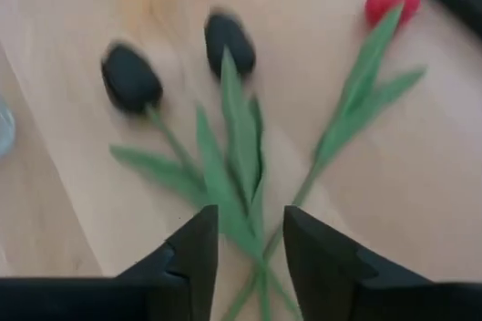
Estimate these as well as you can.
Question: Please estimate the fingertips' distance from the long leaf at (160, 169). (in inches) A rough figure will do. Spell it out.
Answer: Four inches.

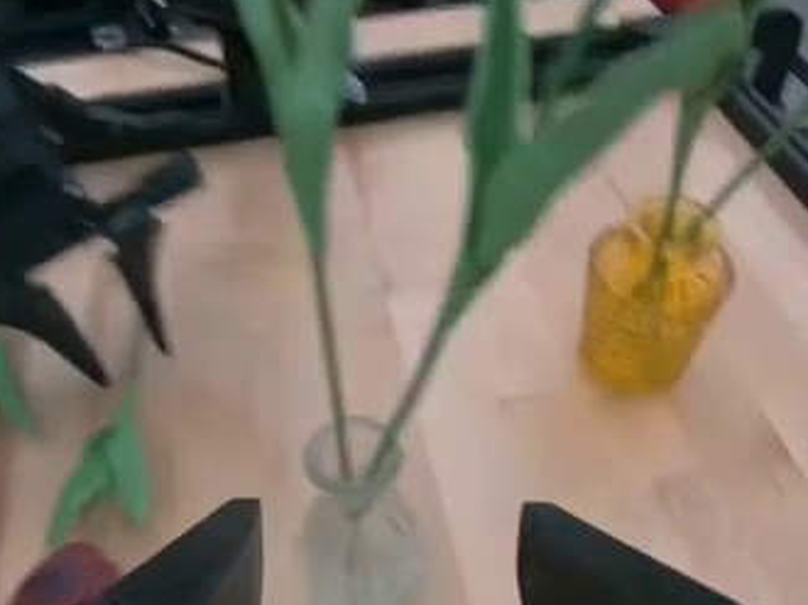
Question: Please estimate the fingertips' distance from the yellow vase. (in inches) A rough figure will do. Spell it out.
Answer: Fourteen inches.

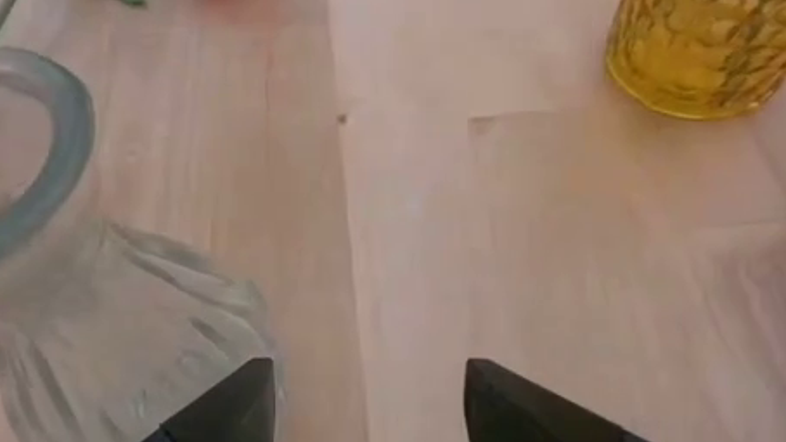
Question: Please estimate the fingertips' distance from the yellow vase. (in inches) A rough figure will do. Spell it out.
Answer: Six inches.

